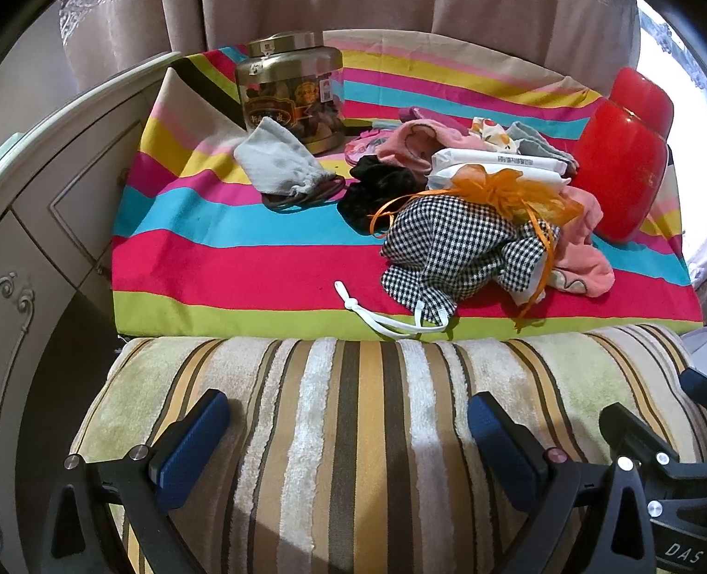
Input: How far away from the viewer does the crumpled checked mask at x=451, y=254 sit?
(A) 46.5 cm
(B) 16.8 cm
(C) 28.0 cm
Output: (B)
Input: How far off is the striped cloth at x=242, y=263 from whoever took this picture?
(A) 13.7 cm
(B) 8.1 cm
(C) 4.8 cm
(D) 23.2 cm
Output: (D)
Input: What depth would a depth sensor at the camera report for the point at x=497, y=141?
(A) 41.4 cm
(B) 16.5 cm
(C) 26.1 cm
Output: (C)
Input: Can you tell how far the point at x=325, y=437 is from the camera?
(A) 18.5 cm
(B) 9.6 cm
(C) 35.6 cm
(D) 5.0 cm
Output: (B)
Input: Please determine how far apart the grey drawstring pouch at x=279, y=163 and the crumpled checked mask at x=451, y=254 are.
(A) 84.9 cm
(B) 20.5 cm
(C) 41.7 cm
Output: (B)
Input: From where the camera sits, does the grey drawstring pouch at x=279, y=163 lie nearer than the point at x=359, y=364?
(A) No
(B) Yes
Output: (A)
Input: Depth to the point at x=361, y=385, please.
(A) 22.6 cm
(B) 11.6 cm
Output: (B)
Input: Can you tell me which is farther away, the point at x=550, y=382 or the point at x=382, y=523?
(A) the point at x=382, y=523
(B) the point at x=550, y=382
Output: (B)
